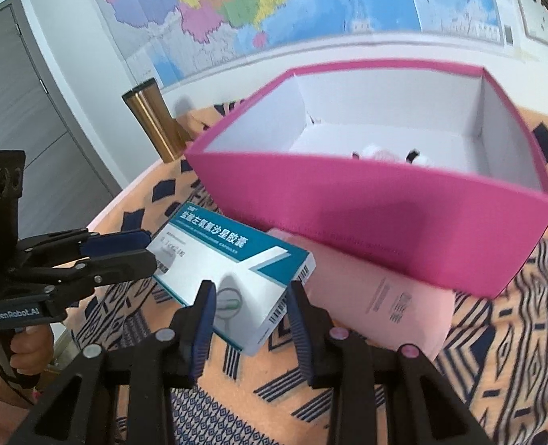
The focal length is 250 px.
Checking: how far is the surface at [110, 167] from the surface at [102, 243]? No need to be exact.
1384 millimetres.
What distance separates the surface at [110, 167] from the camera? No need to be exact.
1210 millimetres.
Compute the norm of the vector from the surface at [300, 57] to the surface at [220, 217]. No need to be exact.
342 millimetres.
